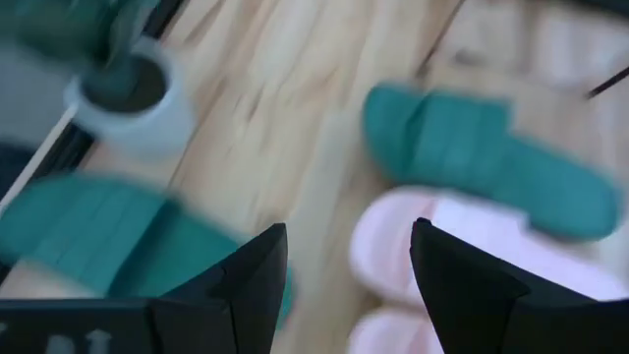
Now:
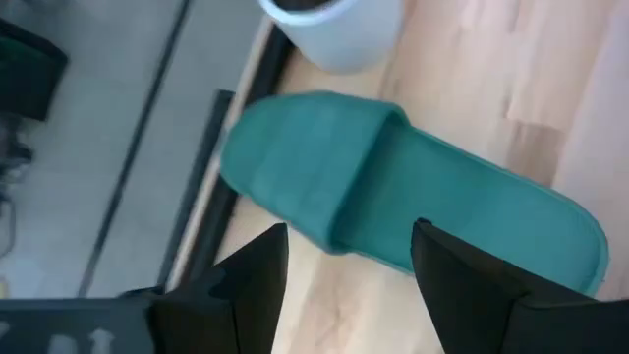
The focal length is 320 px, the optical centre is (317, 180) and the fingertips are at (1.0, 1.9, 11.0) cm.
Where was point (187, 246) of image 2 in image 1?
out of view
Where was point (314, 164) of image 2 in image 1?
[100, 235]
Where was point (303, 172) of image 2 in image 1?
[90, 240]
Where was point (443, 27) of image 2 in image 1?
[222, 139]
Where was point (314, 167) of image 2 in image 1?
[100, 238]
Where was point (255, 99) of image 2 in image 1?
[48, 174]
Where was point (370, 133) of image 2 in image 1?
[150, 215]
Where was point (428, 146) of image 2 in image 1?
[197, 226]
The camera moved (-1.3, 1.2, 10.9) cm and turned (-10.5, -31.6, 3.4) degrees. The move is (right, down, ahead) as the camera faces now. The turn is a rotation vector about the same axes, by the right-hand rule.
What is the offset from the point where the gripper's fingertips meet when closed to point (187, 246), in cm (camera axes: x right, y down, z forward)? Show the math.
Match in image 1: out of view, so can't triangulate
Depth by eye ~ 28.7 cm
Right of the camera ~ -11.8 cm
Down from the camera ~ 6.0 cm
From the fingertips = (right, down, depth) - fingertips = (-11.8, 6.0, 28.7) - (1.0, 1.9, 11.0) = (-12.8, 4.1, 17.7) cm
If I closed now, would that point be between the fingertips? no
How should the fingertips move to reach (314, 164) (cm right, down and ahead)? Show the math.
Match in image 1: (100, 235)
Lens distortion: small, but there's too little parallax to triangulate reliably
Depth by eye ~ 20.2 cm
Right of the camera = (x - centre x) * depth / focal length = (314 - 317) * 20.2 / 320 = -0.2 cm
Down from the camera = (y - centre y) * depth / focal length = (164 - 180) * 20.2 / 320 = -1.0 cm
From the fingertips = (right, down, depth) - fingertips = (-0.2, -1.0, 20.2) - (1.0, 1.9, 11.0) = (-1.2, -2.9, 9.2) cm
If I closed now, would that point be between the fingertips? no
